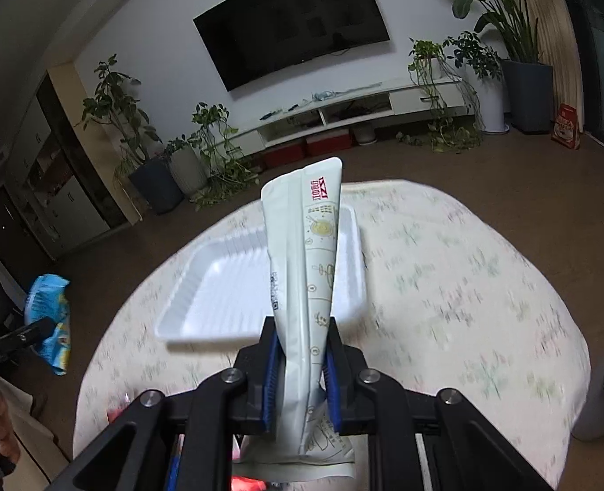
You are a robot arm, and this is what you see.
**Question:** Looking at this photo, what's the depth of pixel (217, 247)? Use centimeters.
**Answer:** Somewhere near 42.7 centimeters.

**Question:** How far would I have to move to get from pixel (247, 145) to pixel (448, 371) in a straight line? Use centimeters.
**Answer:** roughly 200.6 centimeters

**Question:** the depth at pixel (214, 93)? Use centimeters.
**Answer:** 193.2 centimeters, roughly.

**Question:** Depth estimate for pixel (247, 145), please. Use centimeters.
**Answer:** It's roughly 192.0 centimeters from the lens.

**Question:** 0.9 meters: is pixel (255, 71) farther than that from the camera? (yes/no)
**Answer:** Yes

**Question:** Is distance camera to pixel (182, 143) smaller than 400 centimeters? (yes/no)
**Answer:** Yes

